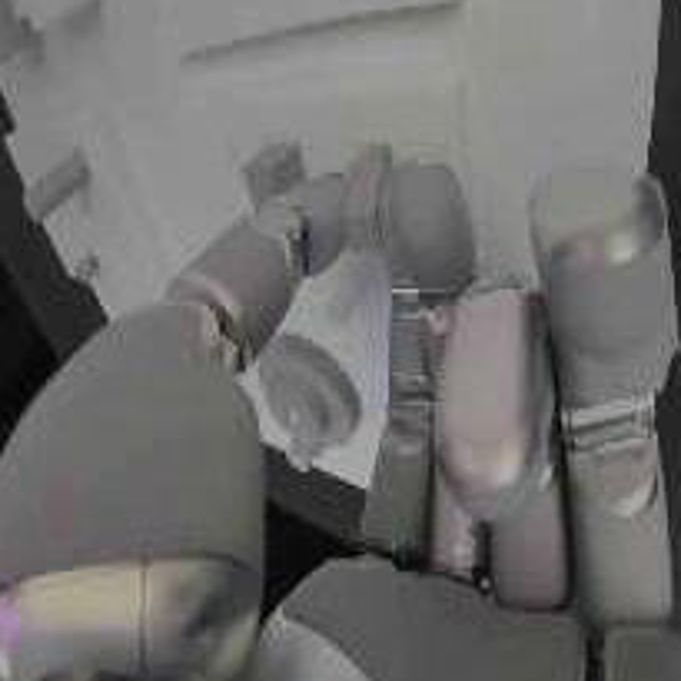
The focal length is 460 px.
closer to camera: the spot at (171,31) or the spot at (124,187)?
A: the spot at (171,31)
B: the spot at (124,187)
A
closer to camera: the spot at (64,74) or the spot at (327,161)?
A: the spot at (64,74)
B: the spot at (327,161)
B
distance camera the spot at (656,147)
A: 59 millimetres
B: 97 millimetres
B
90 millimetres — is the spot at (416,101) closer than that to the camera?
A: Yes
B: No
B
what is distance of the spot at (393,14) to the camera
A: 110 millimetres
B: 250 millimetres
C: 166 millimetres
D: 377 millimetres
A
